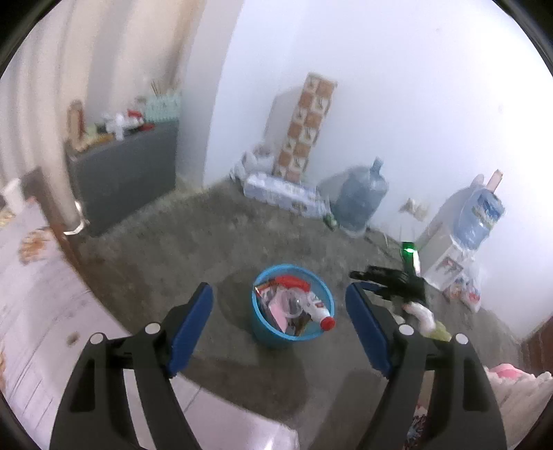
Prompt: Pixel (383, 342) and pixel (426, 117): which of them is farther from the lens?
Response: Pixel (426, 117) is the farther one.

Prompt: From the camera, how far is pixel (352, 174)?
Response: Close to 46.3 in.

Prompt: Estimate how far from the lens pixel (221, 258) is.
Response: Its depth is about 35.3 in.

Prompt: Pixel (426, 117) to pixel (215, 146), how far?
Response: Around 49.7 in, point to point.

